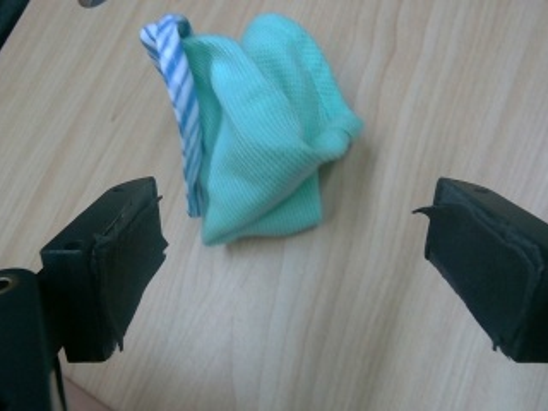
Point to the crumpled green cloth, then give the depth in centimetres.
(273,146), 16.9 centimeters

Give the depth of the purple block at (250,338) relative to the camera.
This image doesn't seem to have a purple block in it.

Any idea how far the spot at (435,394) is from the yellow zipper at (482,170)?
This photo doesn't show any yellow zipper.

